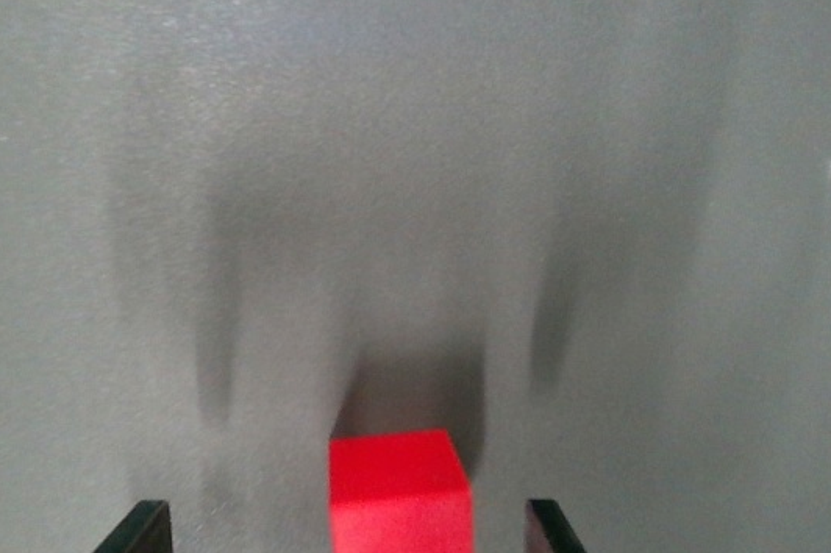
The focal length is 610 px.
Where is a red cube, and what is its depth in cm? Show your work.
Pixel: (400, 497)
Edges: (331, 533), (471, 519)
Size in the image = √((471 − 331)² + (533 − 519)²) = 141 px
Physical size ≈ 3.4 cm
Distance = focal length × physical size ÷ size in the image = 610 × 3.4 ÷ 141 = 14.7 cm
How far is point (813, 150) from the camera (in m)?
0.17
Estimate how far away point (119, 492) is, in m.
0.18
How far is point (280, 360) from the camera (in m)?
0.17
